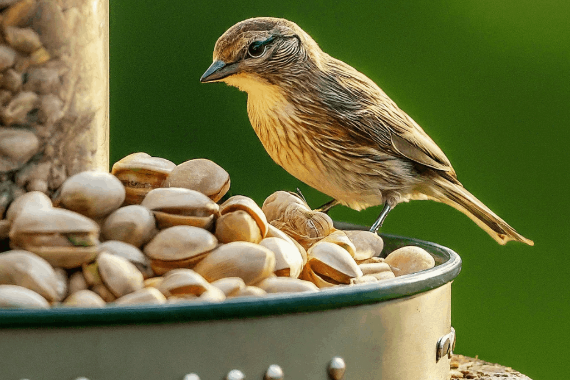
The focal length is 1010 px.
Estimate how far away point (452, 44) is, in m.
0.439
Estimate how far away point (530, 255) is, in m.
0.441
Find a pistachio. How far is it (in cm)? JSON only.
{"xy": [56, 236], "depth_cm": 21.8}
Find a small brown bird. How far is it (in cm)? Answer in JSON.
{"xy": [337, 124], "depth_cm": 33.9}
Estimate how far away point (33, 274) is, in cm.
21.2
